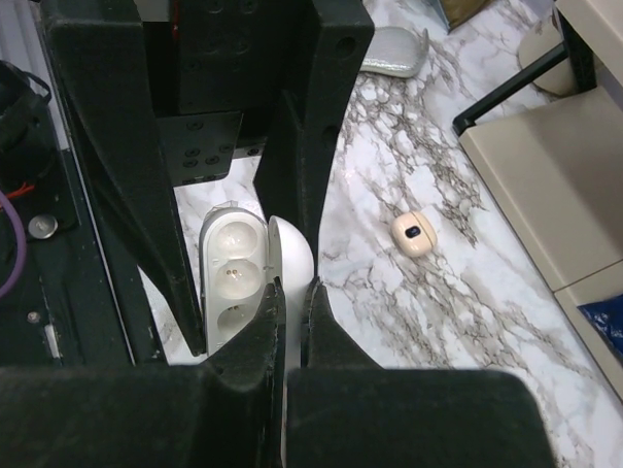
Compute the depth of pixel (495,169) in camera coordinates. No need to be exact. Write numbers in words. Twenty inches.
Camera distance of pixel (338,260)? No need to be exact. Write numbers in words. Nineteen inches.
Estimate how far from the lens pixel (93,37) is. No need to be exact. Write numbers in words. Four inches.
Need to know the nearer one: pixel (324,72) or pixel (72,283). Pixel (324,72).
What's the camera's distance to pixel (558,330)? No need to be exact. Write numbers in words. Eighteen inches.
